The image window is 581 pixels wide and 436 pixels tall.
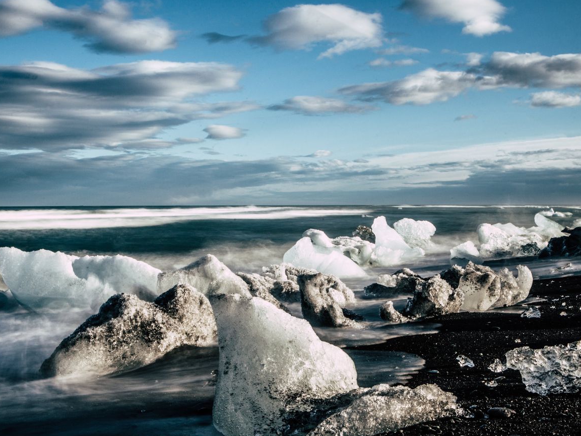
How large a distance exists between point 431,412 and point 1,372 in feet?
13.0

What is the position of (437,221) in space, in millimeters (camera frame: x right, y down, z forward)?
(10043, 213, 34499)

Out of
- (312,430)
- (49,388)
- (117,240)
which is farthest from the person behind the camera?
(117,240)

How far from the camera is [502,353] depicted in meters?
4.01

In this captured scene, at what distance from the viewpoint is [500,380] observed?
329 centimetres

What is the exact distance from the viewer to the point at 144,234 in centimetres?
2079

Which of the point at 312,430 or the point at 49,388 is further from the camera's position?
the point at 49,388

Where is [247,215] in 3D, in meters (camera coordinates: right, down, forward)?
(-3.57, -0.20, 43.87)

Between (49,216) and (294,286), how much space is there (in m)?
36.5

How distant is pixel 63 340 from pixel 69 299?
2658 mm

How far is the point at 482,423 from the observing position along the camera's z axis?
2572 mm

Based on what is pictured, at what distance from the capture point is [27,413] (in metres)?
3.67

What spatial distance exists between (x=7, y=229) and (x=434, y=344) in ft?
77.8

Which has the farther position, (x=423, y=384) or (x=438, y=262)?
(x=438, y=262)

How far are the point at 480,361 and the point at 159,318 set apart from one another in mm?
2776

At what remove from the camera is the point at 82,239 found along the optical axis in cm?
1986

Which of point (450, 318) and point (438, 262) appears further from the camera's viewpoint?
point (438, 262)

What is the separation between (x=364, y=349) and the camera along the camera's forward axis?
4.62 m

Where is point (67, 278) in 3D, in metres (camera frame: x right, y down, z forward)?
(-2.90, 0.79, 6.95)

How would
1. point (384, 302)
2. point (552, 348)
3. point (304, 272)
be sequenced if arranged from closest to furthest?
1. point (552, 348)
2. point (384, 302)
3. point (304, 272)

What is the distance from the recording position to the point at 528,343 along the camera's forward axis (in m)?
4.33

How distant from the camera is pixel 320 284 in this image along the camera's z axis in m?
5.87

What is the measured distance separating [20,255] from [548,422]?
6553 millimetres
